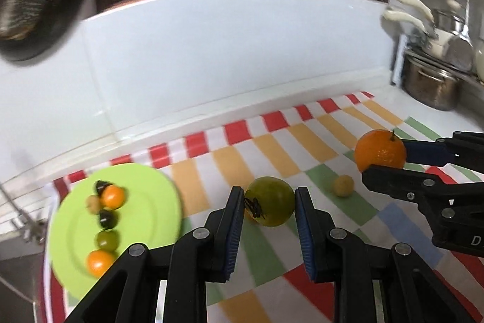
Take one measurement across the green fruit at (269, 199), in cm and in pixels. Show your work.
Actual size ≈ 3.0 cm
Edge pixels: (269, 176), (269, 227)
Apparent size = 227 - 176 = 51 px
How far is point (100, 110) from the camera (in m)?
0.260
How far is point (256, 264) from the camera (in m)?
0.198
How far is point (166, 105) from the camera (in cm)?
32.1
